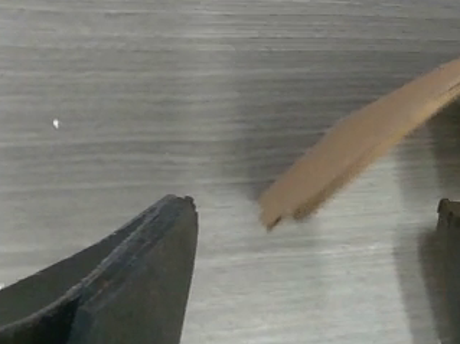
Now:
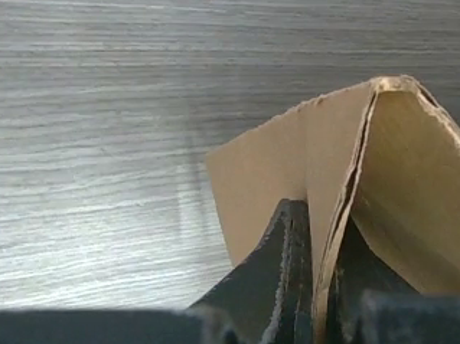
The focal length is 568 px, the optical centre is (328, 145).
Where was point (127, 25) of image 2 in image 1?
[278, 16]
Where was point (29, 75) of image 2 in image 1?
[198, 58]
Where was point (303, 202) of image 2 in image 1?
moved
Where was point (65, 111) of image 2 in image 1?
[226, 89]
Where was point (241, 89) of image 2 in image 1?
[381, 74]
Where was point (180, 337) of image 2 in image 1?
on the gripper
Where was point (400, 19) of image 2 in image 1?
out of view
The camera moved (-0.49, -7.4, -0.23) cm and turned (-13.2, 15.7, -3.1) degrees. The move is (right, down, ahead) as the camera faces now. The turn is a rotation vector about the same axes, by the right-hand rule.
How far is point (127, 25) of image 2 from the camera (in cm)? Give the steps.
Same point in image 1: (278, 16)
Lens distortion: small
Corrected for the turn = (278, 16) rotated by (13.2, -15.7, 3.1) degrees = (112, -155)
Disparity in y = -155 - 25 = -180 px
Pixels from centre = -155 - 145 = -300 px
Depth = (focal length × move down - pixels from centre × move ahead) / disparity = (568 × (-7.4) - (-300) × (-0.23)) / (-180) = (-4203.2 - 69) / (-180) = -4272.2 / (-180) = 23.7 cm
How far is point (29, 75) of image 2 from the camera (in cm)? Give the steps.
Same point in image 1: (198, 58)
Lens distortion: small
Corrected for the turn = (198, 58) rotated by (13.2, -15.7, 3.1) degrees = (11, -116)
Disparity in y = -116 - 75 = -191 px
Pixels from centre = -116 - 145 = -261 px
Depth = (focal length × move down - pixels from centre × move ahead) / disparity = (568 × (-7.4) - (-261) × (-0.23)) / (-191) = (-4203.2 - 60.03) / (-191) = -4263.23 / (-191) = 22.3 cm
